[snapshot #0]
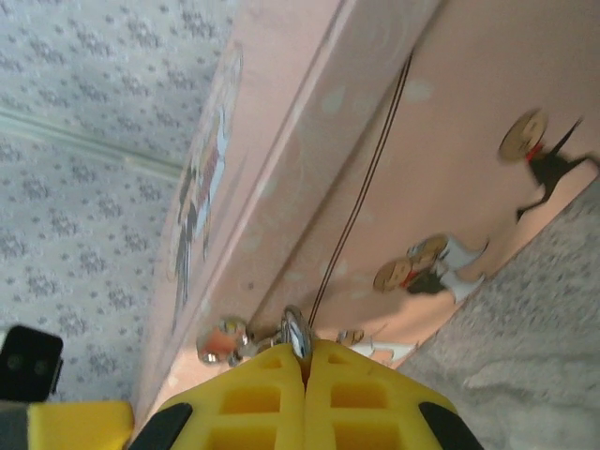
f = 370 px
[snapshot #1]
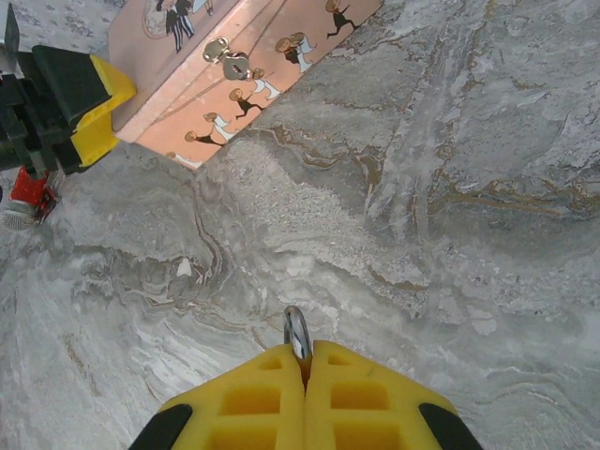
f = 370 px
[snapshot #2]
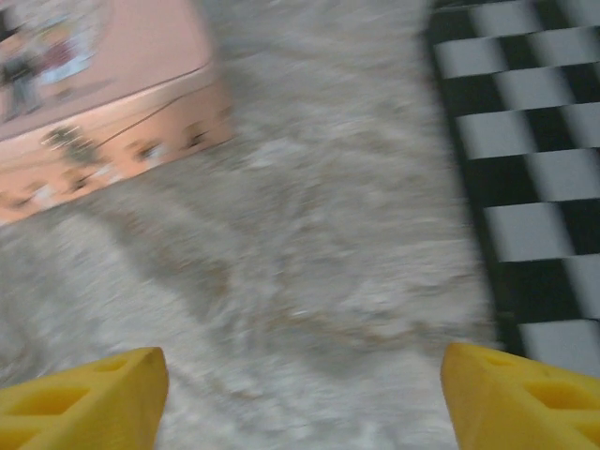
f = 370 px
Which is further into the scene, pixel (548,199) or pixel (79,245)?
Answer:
pixel (79,245)
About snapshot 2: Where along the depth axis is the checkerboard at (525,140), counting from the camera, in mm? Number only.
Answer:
270
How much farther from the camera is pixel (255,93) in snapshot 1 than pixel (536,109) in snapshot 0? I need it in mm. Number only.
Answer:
238
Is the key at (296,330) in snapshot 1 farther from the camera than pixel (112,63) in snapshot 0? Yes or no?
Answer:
No
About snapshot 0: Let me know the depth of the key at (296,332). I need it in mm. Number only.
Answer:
89
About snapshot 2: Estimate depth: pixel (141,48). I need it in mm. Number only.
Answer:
276
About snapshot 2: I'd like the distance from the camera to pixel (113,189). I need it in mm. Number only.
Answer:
328
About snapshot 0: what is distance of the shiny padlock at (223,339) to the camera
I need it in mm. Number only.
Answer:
104
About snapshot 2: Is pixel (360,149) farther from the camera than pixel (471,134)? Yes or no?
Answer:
Yes
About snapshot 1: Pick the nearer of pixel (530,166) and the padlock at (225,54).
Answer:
pixel (530,166)
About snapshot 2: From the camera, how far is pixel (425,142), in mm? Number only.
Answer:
323
